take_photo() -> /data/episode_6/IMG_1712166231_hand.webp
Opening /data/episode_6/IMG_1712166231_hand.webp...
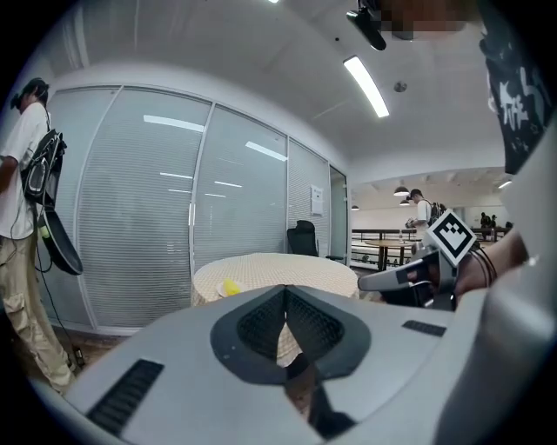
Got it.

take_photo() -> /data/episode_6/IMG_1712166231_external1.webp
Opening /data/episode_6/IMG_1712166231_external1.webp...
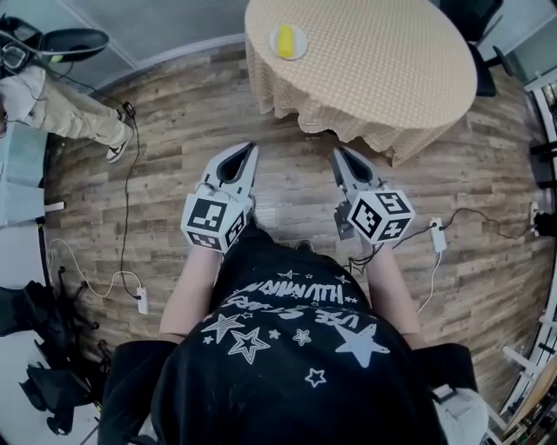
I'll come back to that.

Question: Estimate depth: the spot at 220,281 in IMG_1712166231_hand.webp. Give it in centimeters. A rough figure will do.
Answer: Maybe 57 cm.

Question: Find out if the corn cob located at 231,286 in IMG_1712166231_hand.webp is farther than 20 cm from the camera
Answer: Yes.

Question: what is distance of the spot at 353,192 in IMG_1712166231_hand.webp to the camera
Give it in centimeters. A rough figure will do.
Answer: The depth is 359 cm.

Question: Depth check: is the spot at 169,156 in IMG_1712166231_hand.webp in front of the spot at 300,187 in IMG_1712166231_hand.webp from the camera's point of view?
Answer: Yes.

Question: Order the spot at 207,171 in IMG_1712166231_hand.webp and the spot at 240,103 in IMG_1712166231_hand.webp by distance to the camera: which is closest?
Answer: The spot at 207,171 in IMG_1712166231_hand.webp sits closer.

